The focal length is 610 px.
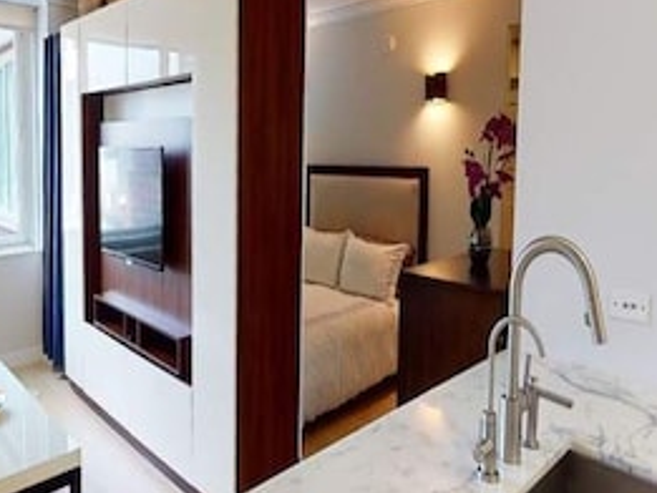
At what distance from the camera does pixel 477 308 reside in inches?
102

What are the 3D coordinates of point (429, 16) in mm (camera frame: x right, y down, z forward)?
(599, -1527, 4154)

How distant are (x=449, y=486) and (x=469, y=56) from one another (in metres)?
3.29

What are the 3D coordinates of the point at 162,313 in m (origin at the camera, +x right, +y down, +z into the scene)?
(-0.89, 0.34, 3.06)

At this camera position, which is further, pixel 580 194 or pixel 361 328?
pixel 361 328

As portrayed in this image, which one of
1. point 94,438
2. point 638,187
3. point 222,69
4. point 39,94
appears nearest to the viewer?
point 638,187

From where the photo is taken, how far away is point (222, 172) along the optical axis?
2.46 m

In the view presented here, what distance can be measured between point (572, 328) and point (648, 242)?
30 centimetres

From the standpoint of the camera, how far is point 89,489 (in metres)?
2.71

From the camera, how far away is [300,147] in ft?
8.68

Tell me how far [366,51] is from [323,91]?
1.59ft

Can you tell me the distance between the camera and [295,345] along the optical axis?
2.72 meters

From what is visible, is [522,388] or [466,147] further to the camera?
[466,147]

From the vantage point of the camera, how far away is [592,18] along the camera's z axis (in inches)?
69.5

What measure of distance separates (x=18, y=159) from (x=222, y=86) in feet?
8.13

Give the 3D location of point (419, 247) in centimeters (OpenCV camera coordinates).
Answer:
(53, 0, 423)

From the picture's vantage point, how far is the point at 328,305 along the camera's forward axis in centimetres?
374

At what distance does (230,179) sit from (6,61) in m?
2.68

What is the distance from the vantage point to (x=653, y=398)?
1.69 metres

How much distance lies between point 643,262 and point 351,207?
9.73 feet

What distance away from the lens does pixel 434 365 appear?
277 cm

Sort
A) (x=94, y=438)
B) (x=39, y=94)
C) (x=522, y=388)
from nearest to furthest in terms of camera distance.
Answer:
1. (x=522, y=388)
2. (x=94, y=438)
3. (x=39, y=94)

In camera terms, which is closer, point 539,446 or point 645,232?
point 539,446
